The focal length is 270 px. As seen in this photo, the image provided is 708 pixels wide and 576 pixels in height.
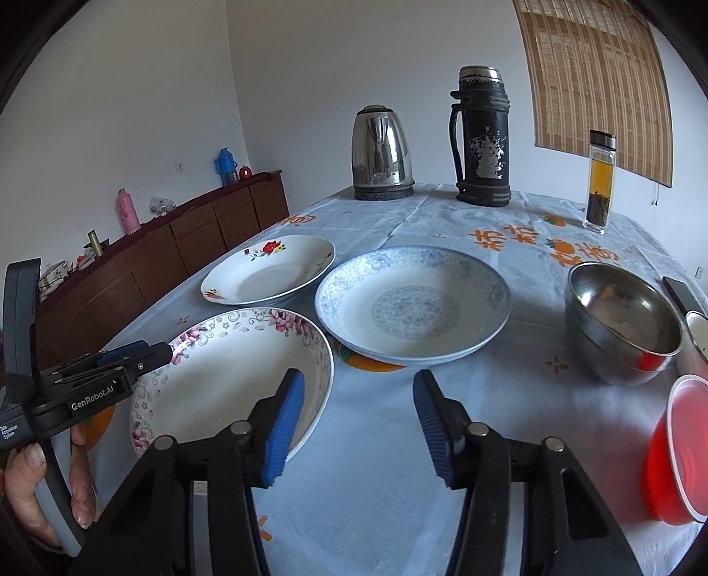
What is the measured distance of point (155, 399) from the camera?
0.177 meters

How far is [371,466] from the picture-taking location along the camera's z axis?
0.470 ft

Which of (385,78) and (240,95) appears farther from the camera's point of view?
(240,95)

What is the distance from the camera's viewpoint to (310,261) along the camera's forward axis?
361 mm

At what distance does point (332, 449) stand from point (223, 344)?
0.149m

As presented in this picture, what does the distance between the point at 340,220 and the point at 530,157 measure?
1633 millimetres

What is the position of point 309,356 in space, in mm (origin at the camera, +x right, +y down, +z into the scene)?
(-37, 40, 208)

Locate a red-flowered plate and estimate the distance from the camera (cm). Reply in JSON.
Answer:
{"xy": [270, 270], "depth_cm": 36.9}

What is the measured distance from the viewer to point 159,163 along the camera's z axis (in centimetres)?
161.4

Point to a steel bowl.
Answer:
(624,319)

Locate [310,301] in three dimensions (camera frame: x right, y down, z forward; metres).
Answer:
(-0.051, -0.004, 0.300)

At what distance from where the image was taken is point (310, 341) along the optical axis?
0.211 metres

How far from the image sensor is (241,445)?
0.068 metres

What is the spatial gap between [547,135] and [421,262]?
1.806m

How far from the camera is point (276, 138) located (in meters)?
2.126

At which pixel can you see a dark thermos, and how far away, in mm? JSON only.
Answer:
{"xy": [480, 138], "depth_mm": 456}

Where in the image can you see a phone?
(682, 293)

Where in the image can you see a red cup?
(677, 448)

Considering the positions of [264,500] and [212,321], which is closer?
[264,500]

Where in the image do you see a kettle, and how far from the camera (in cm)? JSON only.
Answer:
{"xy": [383, 155], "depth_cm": 59.2}

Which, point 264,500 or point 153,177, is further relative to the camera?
point 153,177

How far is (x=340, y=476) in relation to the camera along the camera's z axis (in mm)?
139

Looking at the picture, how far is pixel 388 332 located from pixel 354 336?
0.098ft
